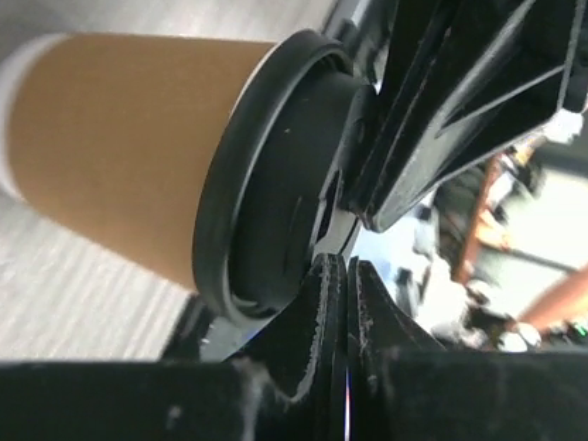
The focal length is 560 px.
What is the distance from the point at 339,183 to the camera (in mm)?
158

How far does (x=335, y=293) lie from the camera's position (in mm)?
112

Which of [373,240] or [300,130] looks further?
[373,240]

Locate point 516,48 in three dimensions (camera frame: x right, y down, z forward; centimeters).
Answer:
(7.0, -5.4, 16.7)

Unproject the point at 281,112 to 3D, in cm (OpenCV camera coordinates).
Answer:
(-0.3, -2.6, 13.3)

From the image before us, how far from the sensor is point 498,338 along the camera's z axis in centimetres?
102.3

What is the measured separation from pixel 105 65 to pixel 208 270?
0.068 metres

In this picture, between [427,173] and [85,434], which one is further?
[427,173]

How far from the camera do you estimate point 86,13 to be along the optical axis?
0.197 metres

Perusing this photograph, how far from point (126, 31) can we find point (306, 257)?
5.12 inches

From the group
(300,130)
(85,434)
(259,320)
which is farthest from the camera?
(259,320)

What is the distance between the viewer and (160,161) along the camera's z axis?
14.0cm

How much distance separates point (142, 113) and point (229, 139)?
30mm

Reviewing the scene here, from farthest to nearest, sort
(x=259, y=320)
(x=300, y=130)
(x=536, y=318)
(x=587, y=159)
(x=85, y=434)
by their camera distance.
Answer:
(x=587, y=159) > (x=536, y=318) > (x=259, y=320) > (x=300, y=130) > (x=85, y=434)

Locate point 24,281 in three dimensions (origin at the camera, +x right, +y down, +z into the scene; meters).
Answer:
(-0.095, 0.021, 0.208)

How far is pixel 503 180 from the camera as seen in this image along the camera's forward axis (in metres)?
3.213

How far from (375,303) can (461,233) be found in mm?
3172

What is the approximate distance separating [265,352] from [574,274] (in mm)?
1155

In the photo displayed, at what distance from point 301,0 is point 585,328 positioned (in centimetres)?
95.4

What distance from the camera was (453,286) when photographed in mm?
1122

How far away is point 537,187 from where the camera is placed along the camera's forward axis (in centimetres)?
421.3

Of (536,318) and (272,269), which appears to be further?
(536,318)

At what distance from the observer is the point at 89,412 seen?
3.4 cm
